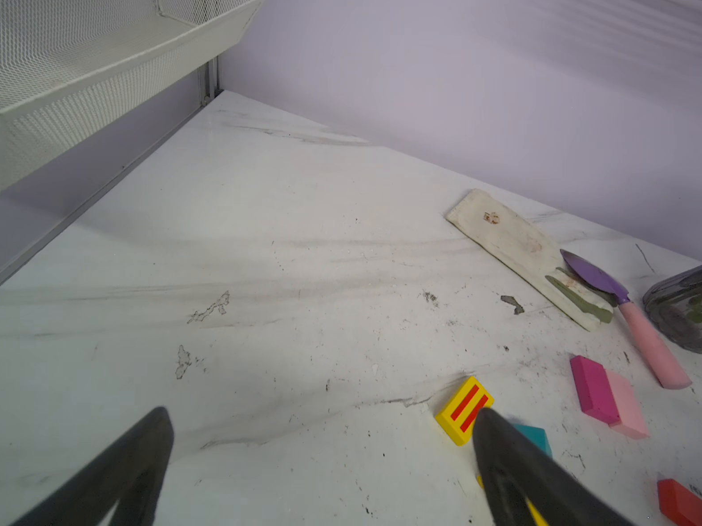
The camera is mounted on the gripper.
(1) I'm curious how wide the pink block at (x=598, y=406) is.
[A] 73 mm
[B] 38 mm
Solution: B
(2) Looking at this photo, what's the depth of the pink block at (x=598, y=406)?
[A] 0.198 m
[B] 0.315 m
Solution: B
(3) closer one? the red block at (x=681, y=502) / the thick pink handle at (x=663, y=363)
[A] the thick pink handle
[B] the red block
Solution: B
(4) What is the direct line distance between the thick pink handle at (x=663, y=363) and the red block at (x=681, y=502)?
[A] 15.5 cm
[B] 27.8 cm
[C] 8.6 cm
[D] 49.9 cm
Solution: A
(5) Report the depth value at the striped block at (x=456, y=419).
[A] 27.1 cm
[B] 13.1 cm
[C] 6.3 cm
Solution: A
